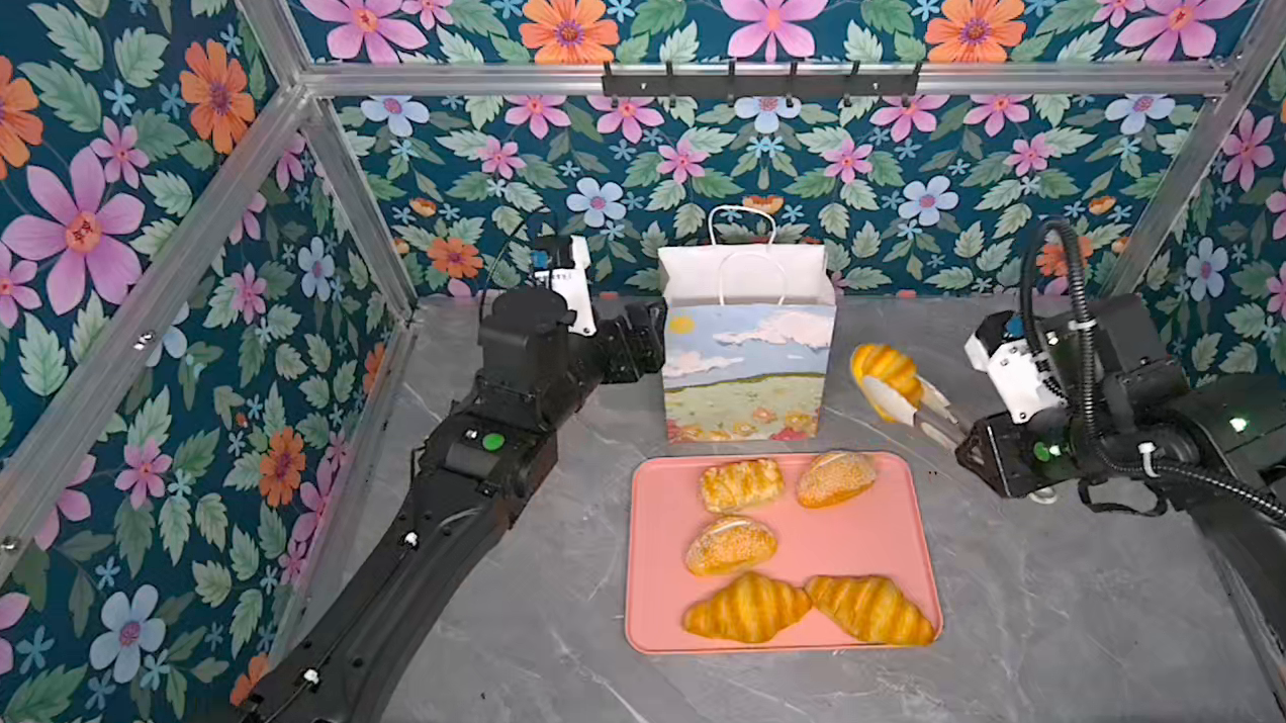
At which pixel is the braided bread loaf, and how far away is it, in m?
(727, 487), 0.963 m
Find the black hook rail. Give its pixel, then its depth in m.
(732, 82), 0.922 m
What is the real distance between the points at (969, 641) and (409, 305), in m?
1.002
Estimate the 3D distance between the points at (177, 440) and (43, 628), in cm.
21.1
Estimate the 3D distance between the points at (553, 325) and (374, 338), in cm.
78.4
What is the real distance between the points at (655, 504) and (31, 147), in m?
0.719
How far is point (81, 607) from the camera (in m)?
0.668
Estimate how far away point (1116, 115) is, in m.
1.004
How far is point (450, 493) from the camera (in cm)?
51.6
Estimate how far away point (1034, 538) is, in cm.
96.0
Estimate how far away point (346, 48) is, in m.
0.927
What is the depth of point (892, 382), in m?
0.777
